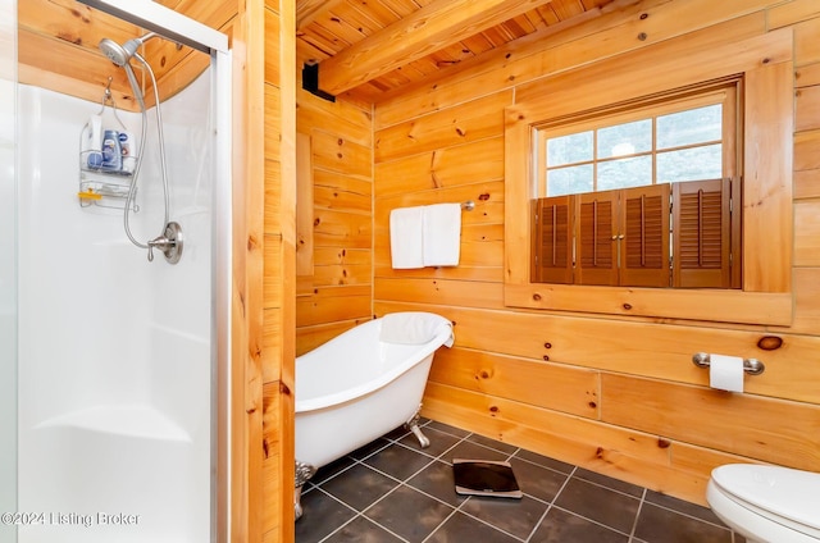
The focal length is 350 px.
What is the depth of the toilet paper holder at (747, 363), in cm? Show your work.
Edges: (692, 359), (765, 368)
True size ~ 29.5 cm
Size in pixels = sqrt((765 - 692)**2 + (368 - 359)**2) = 74 px
Depth = focal length * true size / size in pixels = 350 * 29.5 / 74 = 139.5 cm
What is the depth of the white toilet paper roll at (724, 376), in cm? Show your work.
Edges: (726, 355), (726, 391)
True size ~ 14.5 cm
Size in pixels = 391 - 355 = 36 px
Depth = focal length * true size / size in pixels = 350 * 14.5 / 36 = 141.0 cm
